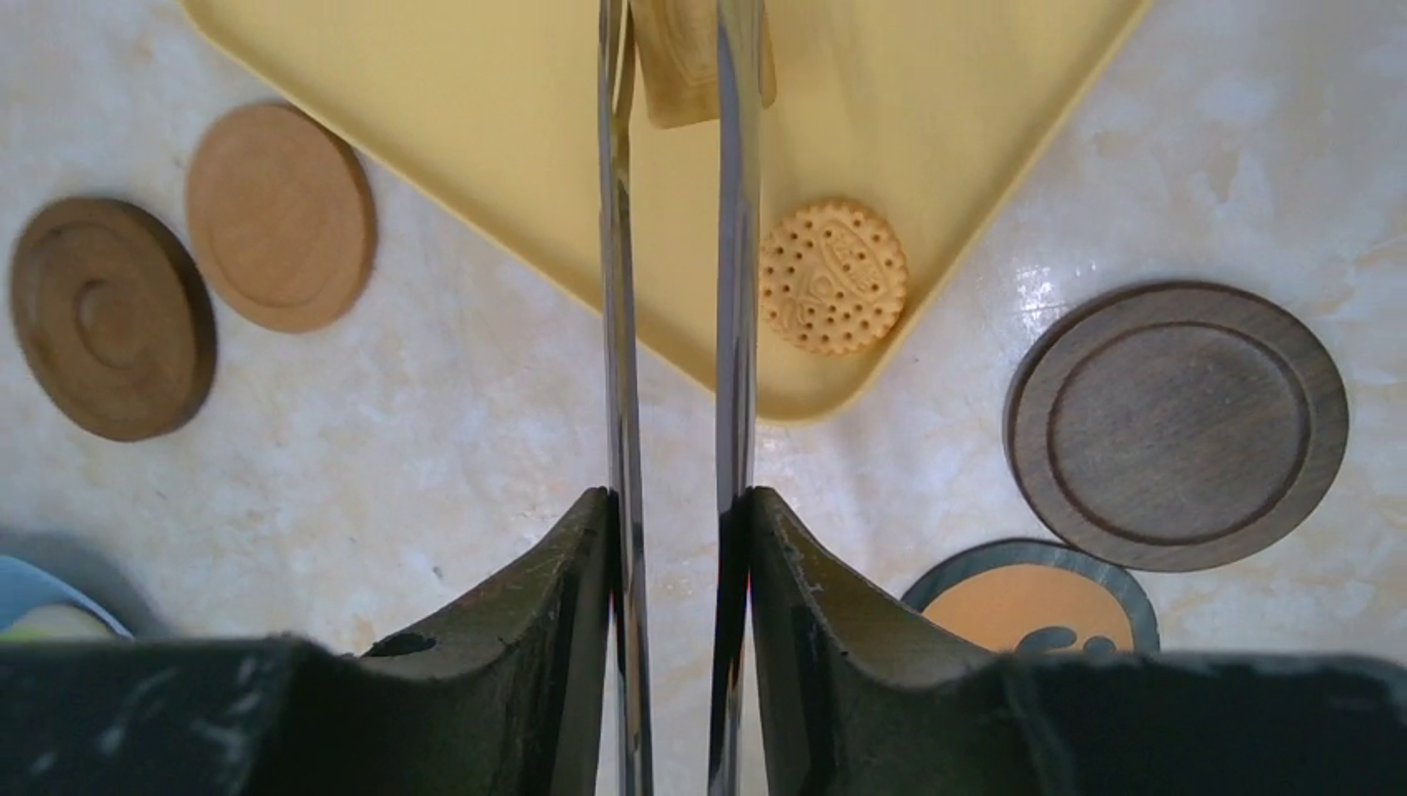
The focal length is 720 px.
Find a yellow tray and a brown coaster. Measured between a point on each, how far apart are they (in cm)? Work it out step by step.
Yellow tray: pixel (929, 87), depth ≈ 21.5 cm
Brown coaster: pixel (1180, 405), depth ≈ 21.2 cm
Gap in the image plane ≈ 12.1 cm
Depth gap = 21.5 - 21.2 = 0.3 cm
Total distance = √(gap in the image plane² + depth gap²) = √(12.1² + 0.3²) = 12.1 cm
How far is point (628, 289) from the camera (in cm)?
25.4
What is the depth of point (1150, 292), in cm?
20.8
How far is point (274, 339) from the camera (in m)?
0.306
